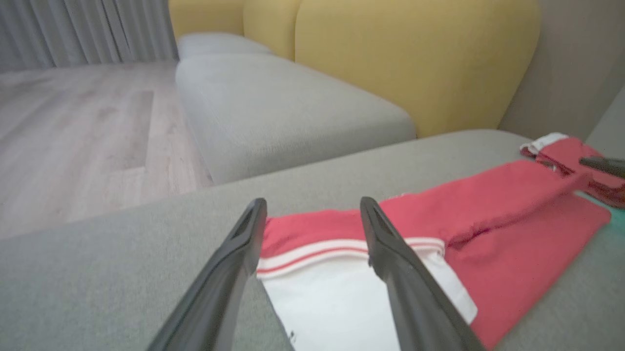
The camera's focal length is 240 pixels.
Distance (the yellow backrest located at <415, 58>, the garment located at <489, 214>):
63.5 centimeters
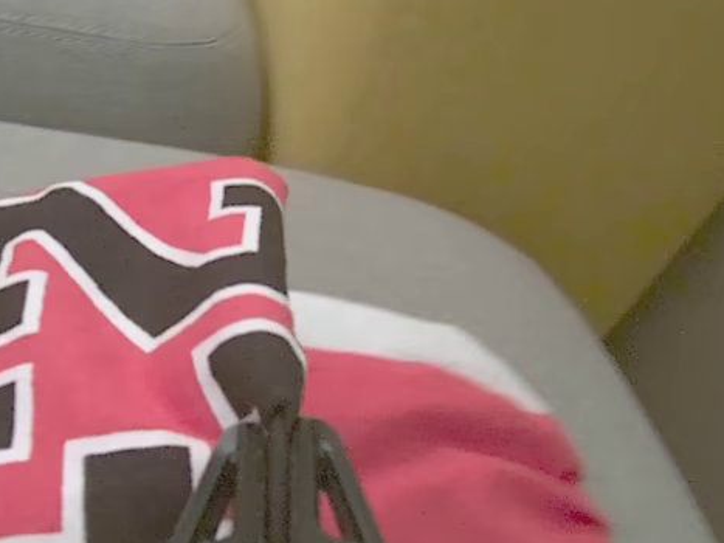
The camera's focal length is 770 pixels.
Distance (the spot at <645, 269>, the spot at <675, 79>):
14.8 centimeters
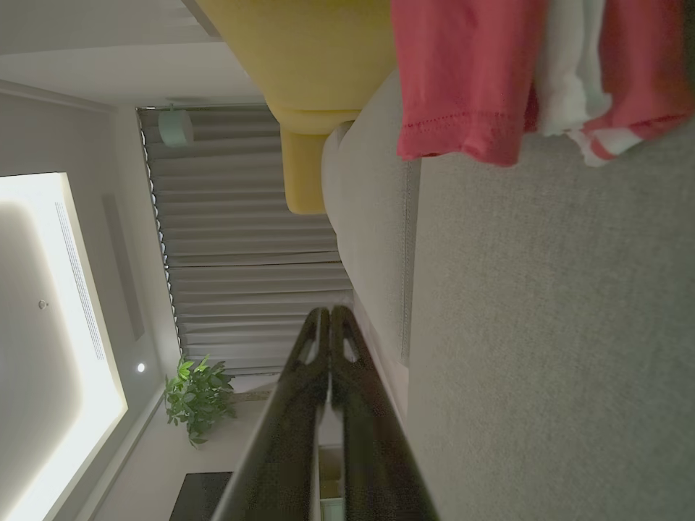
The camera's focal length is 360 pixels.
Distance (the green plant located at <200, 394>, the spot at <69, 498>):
122.3 centimeters
